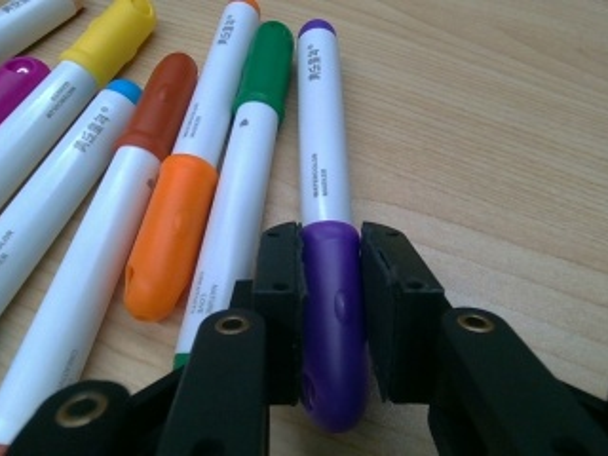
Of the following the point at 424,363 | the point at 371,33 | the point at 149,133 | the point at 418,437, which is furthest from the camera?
the point at 371,33

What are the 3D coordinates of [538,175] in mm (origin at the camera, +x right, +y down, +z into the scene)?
(80, -18, 141)

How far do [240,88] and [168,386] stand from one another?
0.106m

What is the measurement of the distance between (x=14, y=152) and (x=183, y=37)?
0.084 m

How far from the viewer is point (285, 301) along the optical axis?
0.070 m

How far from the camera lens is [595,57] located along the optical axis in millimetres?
172

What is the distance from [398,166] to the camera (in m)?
0.141

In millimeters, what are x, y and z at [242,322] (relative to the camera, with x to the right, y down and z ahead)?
(-10, 15, 67)

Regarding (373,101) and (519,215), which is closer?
(519,215)

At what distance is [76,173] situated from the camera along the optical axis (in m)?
0.120

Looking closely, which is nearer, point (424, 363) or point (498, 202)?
point (424, 363)

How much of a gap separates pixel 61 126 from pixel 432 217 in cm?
12.6

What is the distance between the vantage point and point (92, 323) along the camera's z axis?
103mm

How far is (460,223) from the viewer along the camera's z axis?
131mm

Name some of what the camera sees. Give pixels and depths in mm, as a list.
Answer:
- purple marker [325,179]: 102 mm

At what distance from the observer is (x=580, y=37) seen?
17.9cm

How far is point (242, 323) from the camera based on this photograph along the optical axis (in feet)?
0.221

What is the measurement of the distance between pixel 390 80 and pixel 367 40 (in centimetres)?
2.5
